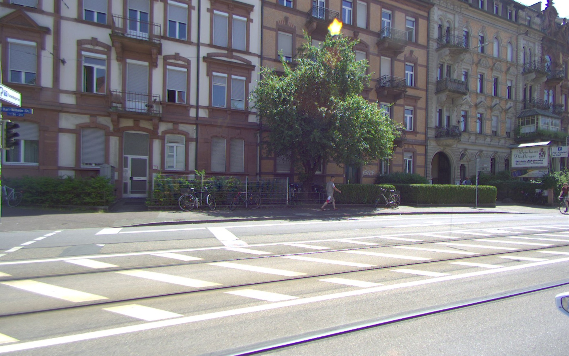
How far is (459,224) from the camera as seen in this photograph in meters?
10.3

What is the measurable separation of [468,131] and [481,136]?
201 cm

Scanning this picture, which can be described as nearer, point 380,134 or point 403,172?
point 380,134

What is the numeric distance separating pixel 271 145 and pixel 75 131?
10.2 metres

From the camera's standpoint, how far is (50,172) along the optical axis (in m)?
14.5

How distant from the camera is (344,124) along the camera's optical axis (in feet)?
44.5

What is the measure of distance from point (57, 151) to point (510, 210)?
24.2 metres

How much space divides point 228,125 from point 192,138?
227 cm

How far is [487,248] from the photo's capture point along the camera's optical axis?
670cm

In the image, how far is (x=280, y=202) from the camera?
1455 cm

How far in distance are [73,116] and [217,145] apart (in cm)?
743

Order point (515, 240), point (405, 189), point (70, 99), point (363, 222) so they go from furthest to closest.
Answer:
point (405, 189) → point (70, 99) → point (363, 222) → point (515, 240)

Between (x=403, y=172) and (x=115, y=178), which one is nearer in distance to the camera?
(x=115, y=178)

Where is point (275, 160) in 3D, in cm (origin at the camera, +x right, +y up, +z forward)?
(-73, 127, 1971)

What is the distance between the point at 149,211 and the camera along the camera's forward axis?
472 inches

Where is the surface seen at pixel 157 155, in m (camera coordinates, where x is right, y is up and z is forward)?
(-7.33, 1.36, 16.61)

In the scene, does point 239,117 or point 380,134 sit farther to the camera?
point 239,117

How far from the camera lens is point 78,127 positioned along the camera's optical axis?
598 inches

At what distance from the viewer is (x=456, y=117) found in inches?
1044

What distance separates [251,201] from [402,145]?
15.7m

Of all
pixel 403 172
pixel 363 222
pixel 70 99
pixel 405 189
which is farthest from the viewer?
pixel 403 172

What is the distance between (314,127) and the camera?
1393 cm

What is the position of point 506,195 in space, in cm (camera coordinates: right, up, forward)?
(1753, -120, 2323)
